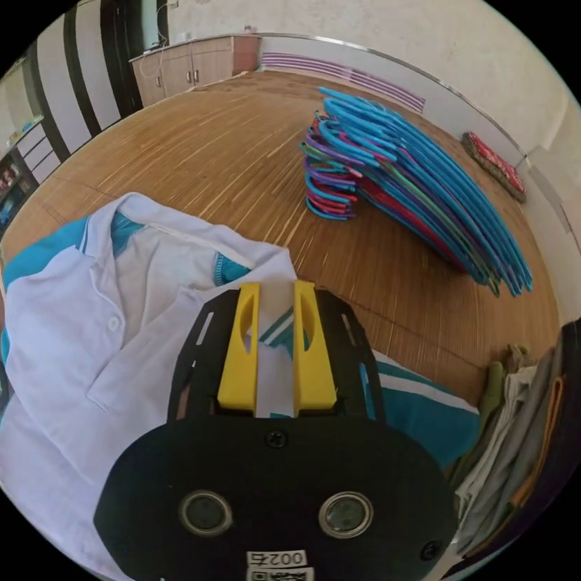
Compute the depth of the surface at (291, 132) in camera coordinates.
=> The camera is 42.2 centimeters from the surface at (291, 132).
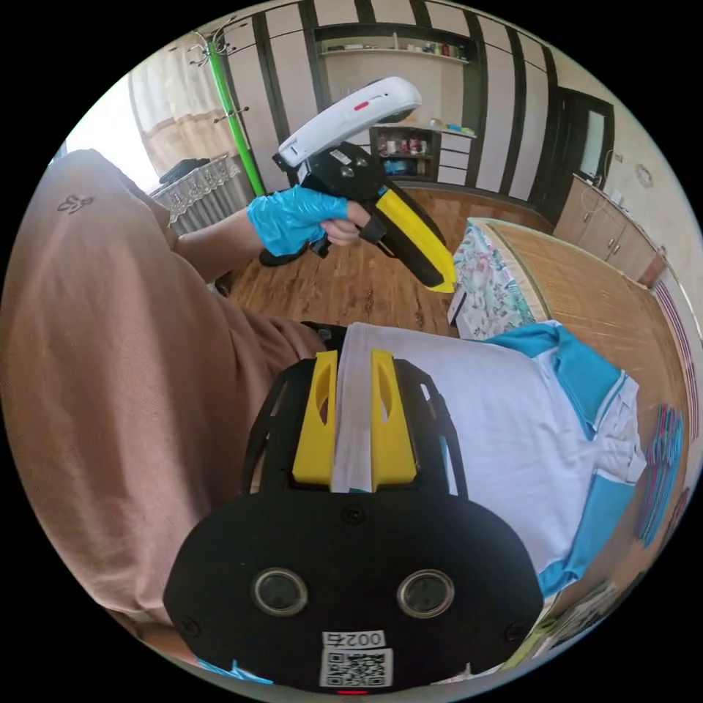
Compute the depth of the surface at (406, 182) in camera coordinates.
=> The camera is 219.3 centimeters from the surface at (406, 182).
